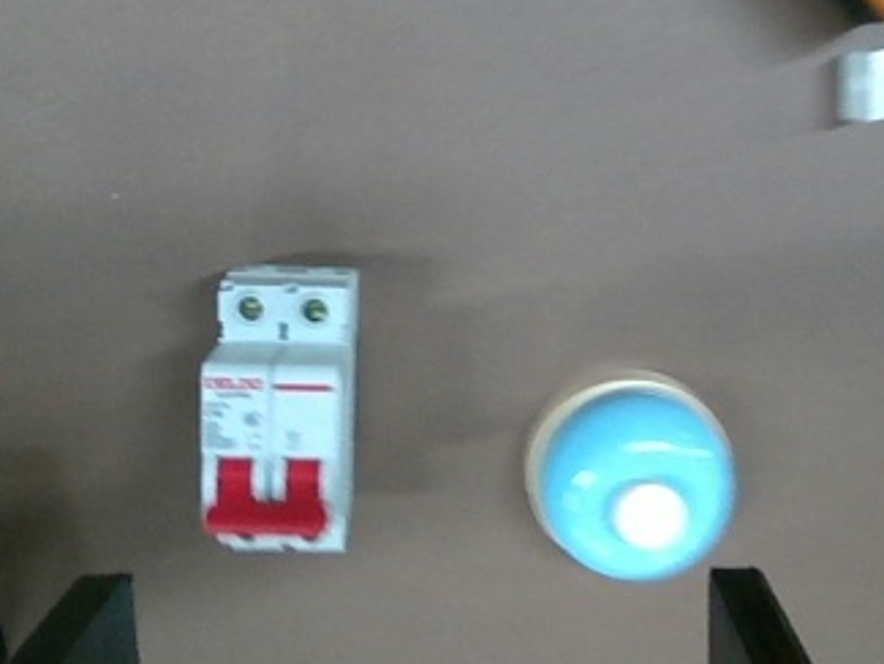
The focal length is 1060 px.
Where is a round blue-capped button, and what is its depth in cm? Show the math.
Pixel: (632, 474)
Endpoints: (529, 506), (732, 455)
Apparent size = sqrt((732 - 529)^2 + (506 - 455)^2) = 209 px
Physical size ≈ 6.4 cm
Depth = focal length * physical size / apparent size = 1060 * 6.4 / 209 = 32.5 cm
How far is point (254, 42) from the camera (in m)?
0.321
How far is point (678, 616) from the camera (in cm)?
35.3
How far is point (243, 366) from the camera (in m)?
0.271
